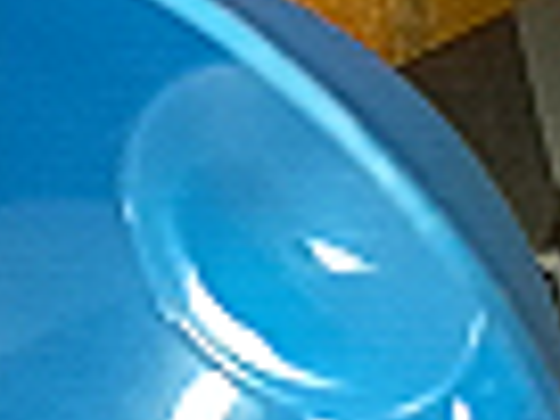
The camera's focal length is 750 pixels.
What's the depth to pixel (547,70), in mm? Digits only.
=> 530
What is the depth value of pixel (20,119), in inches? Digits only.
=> 6.9
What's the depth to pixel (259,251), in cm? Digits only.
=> 18.7
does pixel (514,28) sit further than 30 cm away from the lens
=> Yes
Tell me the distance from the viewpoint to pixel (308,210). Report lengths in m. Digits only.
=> 0.175
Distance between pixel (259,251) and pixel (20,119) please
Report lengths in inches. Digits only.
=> 2.4
